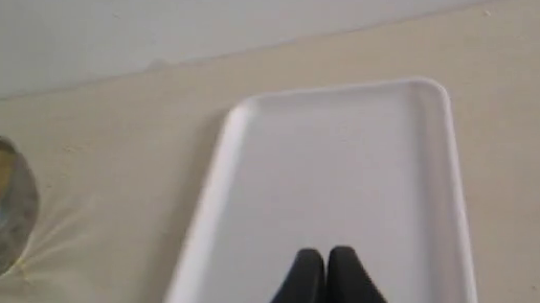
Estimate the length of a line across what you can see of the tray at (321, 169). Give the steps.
Physical size ≈ 20.2 cm
Edge pixels: (186, 240), (467, 228)
Size in the image = sqrt((467 - 186)^2 + (240 - 228)^2) = 281 px
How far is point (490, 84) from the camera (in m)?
0.448
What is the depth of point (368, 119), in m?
0.446
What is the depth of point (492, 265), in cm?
32.5
